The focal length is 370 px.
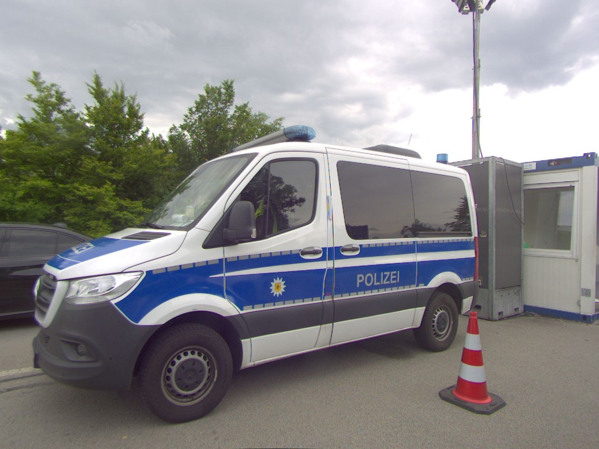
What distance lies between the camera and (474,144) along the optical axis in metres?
7.30

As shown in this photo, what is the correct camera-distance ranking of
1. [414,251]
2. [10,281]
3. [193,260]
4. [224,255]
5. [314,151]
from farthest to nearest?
1. [10,281]
2. [414,251]
3. [314,151]
4. [224,255]
5. [193,260]

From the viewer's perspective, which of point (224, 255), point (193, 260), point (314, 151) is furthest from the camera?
point (314, 151)

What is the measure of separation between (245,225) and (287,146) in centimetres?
176

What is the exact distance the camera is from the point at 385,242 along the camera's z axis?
413 centimetres

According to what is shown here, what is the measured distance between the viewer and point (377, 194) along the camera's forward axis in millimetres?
5853

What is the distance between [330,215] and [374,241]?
0.68 m

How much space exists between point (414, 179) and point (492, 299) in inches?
132

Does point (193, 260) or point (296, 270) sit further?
point (296, 270)

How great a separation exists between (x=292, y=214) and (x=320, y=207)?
0.43 meters

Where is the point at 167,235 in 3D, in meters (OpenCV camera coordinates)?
(-1.00, 0.08, 2.74)

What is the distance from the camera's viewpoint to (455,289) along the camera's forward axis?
491 centimetres

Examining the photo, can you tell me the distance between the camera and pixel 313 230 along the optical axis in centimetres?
348

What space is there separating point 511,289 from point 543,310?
0.61 meters

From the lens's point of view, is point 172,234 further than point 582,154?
No

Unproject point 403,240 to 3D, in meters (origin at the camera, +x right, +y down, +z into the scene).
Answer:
(1.18, 0.18, 4.30)

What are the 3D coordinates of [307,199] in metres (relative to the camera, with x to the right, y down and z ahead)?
(0.08, -0.24, 3.73)

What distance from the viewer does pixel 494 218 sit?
6.62m

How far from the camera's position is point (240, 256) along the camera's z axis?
9.90 ft

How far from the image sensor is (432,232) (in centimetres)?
468

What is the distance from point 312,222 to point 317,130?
1001 millimetres

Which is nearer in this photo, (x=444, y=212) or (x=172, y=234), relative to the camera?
(x=172, y=234)

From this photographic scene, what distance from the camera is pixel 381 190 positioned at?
5.91 meters
